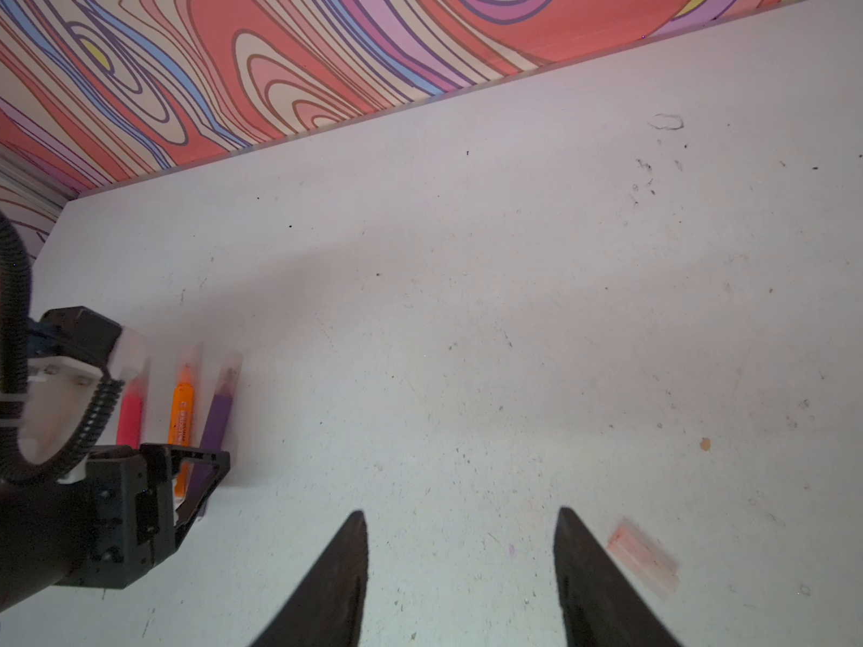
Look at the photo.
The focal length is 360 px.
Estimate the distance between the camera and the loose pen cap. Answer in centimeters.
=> approx. 21.7 centimeters
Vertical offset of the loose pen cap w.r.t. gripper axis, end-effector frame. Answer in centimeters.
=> 12.6 centimeters down
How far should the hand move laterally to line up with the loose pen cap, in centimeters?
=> 11.6 centimeters right
